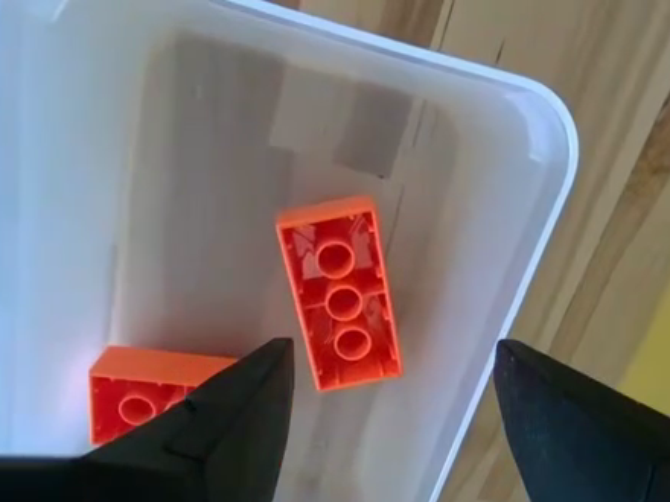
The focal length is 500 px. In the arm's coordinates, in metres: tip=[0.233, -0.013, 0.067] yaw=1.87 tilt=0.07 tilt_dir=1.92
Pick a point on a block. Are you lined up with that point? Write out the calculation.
Block: at (326, 230)
Going straight down, the gripper lands at: (376, 277)
Offset right in the image ~ -0.015 m
Offset up in the image ~ 0.015 m
Image right, in the arm's axes = (cos(yaw), sin(yaw)) = (cos(1.87), sin(1.87)) = (-0.295, 0.956)
Image up, in the arm's axes = (-sin(yaw), cos(yaw)) = (-0.956, -0.295)
Move = offset right * image right + offset up * image up = -0.015 * (-0.295, 0.956) + 0.015 * (-0.956, -0.295) = (-0.010, -0.019) m
Target = tip + move = (0.233, -0.013) + (-0.010, -0.019) = (0.223, -0.032) m
Length of the move = sqrt((-0.010)**2 + (-0.019)**2) = 0.021 m
Lined up (within 0.02 m)? 0.021 >= 0.02, so no
